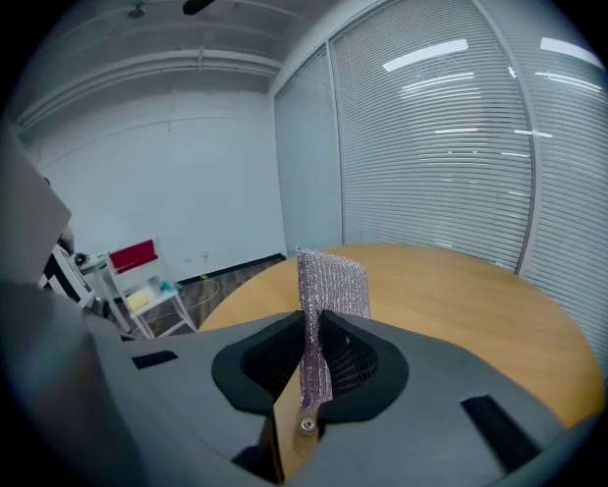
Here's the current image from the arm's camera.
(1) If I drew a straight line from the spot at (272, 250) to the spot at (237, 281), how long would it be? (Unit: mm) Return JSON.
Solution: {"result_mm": 678}
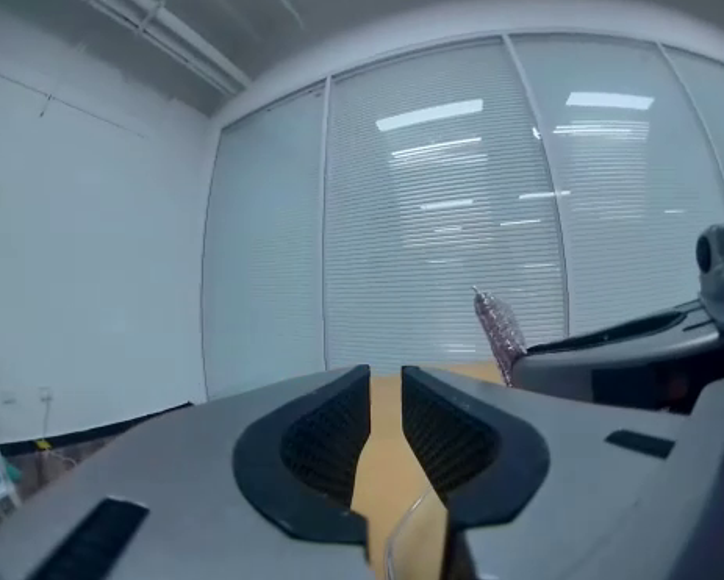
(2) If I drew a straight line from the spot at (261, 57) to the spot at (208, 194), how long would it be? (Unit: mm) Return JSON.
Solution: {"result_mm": 1398}
